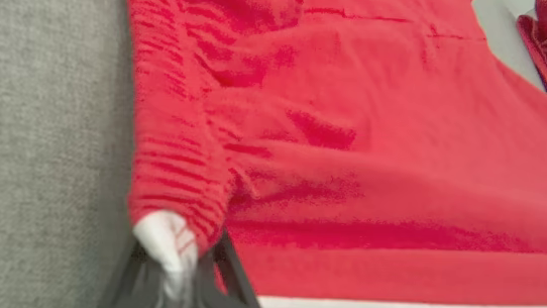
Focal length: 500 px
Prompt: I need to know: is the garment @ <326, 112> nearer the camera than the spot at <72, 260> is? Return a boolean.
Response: false

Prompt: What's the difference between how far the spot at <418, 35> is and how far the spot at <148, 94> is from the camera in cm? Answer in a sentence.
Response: Behind the spot at <148, 94>, at a greater camera distance, sits the spot at <418, 35>, by 13.1 cm.

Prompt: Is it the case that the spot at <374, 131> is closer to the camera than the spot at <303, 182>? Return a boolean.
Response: false

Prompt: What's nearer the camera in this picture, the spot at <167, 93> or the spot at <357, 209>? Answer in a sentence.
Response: Comparing the spot at <167, 93> with the spot at <357, 209>, the nearer to the camera is the spot at <167, 93>.

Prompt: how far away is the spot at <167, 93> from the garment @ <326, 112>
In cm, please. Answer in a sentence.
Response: The garment @ <326, 112> and the spot at <167, 93> sit about 6.9 cm from each other.

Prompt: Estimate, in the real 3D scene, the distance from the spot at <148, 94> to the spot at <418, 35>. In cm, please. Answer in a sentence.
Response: The segment joining the spot at <148, 94> and the spot at <418, 35> has a length of 16.6 cm.

